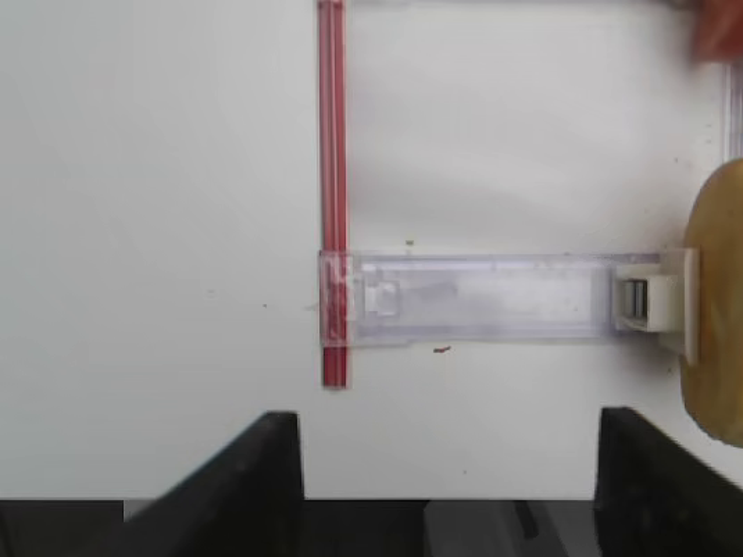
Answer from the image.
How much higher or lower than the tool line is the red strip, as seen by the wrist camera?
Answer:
72 mm up
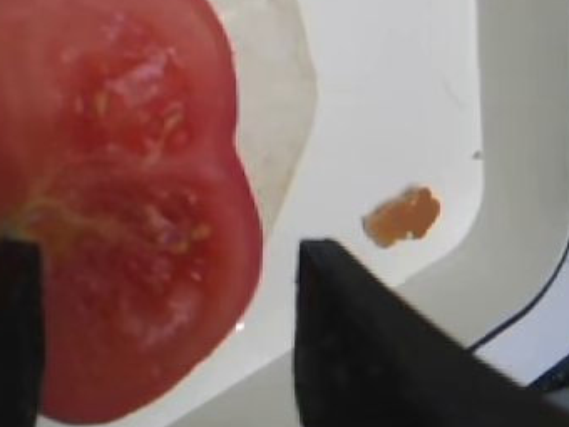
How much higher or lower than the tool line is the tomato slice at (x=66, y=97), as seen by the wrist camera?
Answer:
22 mm up
